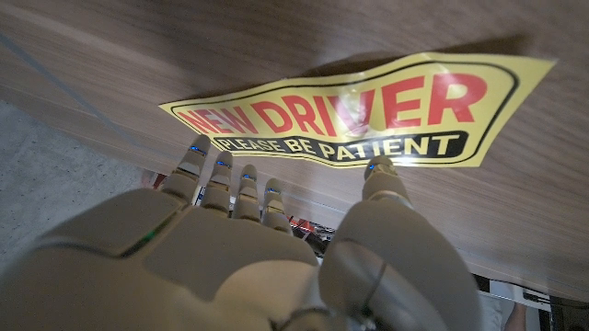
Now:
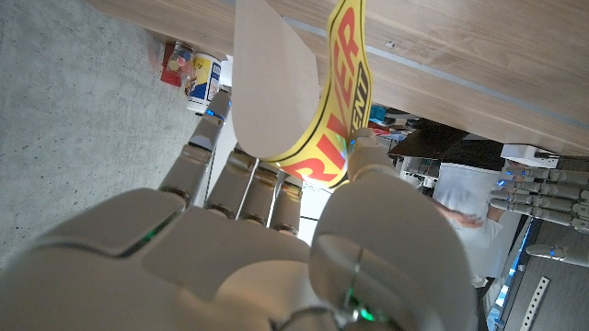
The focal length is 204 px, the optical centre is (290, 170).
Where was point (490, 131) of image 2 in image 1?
[476, 269]
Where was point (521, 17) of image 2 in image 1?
[455, 219]
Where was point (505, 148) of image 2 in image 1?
[492, 284]
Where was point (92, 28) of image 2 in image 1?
[90, 166]
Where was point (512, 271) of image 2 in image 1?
out of view
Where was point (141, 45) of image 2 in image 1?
[136, 172]
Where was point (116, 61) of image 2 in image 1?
[105, 189]
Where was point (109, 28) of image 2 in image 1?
[108, 164]
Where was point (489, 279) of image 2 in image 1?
out of view
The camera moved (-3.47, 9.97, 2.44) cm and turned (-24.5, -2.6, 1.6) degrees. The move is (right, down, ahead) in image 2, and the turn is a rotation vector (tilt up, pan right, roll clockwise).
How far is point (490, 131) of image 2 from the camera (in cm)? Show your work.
Match in image 1: (476, 269)
Lens distortion: small, but non-square pixels can throw off triangulation
Estimated depth ≈ 65.5 cm
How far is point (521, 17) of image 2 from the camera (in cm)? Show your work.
Match in image 1: (455, 219)
Lens distortion: small, but non-square pixels can throw off triangulation
Estimated depth ≈ 23.2 cm
